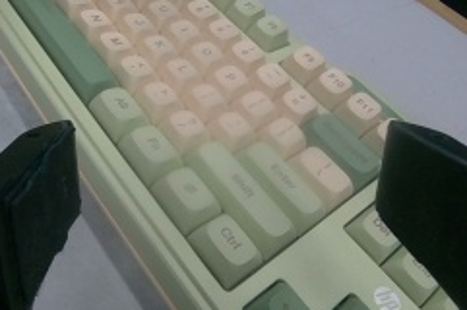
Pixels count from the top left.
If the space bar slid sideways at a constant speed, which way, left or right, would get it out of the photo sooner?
left

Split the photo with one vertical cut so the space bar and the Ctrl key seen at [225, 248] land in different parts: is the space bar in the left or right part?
left

